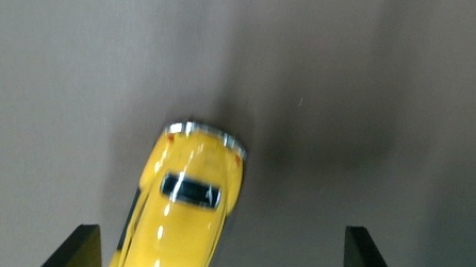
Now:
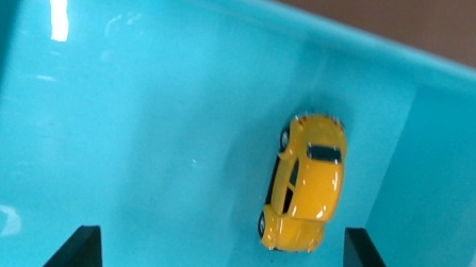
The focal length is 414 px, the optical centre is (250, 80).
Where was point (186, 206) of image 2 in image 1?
out of view
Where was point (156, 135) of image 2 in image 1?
out of view
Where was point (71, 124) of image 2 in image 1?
out of view
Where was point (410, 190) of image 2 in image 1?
out of view
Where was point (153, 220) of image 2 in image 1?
out of view
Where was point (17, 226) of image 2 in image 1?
out of view
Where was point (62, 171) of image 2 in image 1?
out of view
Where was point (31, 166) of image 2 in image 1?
out of view
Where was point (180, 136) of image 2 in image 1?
out of view
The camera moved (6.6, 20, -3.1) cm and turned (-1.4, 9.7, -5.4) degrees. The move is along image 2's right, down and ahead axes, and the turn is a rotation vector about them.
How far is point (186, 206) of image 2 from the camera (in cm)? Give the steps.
Match in image 1: out of view, so can't triangulate
Depth ≈ 30.1 cm
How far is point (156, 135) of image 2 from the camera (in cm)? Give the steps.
Match in image 1: out of view, so can't triangulate
Depth ≈ 28.5 cm
